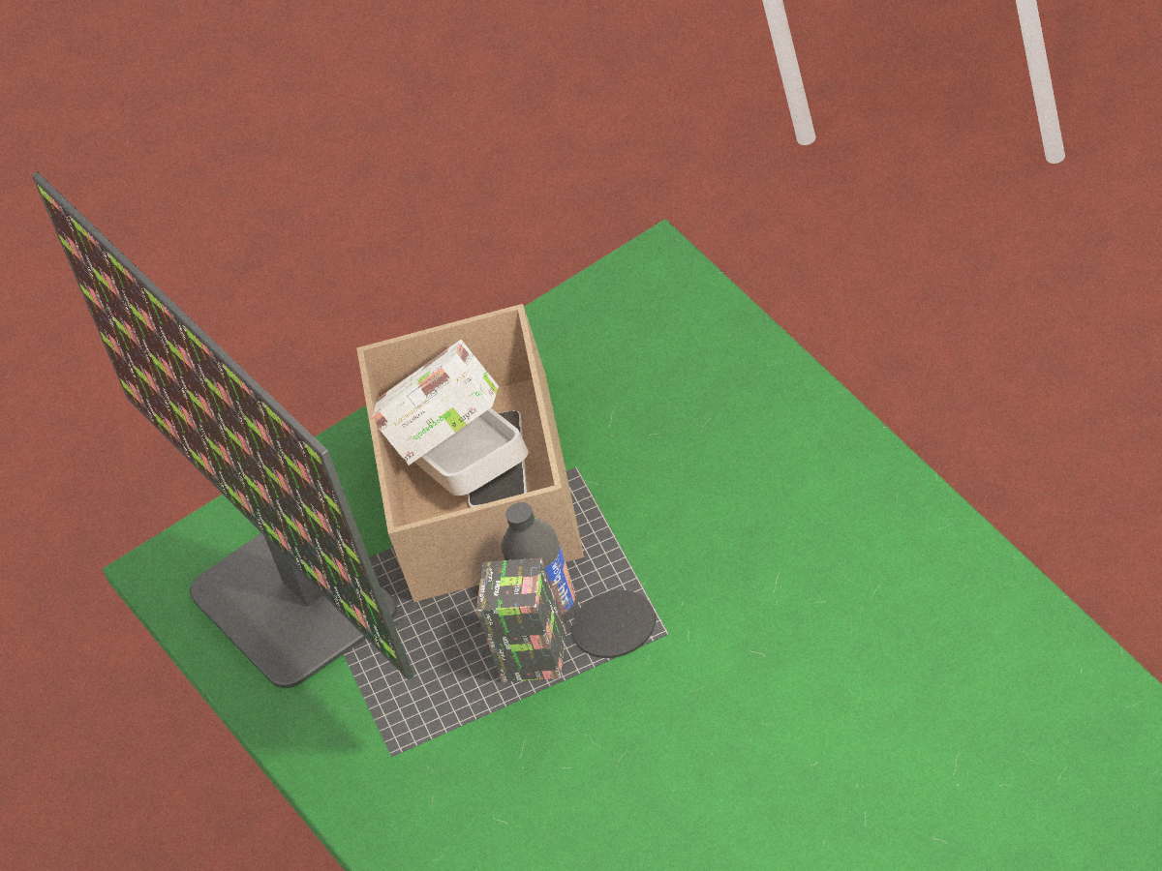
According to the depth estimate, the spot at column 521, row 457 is 5.05 meters from the camera.
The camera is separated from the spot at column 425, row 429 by 5.06 meters.
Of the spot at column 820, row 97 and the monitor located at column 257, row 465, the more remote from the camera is the spot at column 820, row 97.
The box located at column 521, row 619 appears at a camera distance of 4.83 meters.
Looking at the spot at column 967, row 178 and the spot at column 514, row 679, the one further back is the spot at column 967, row 178.
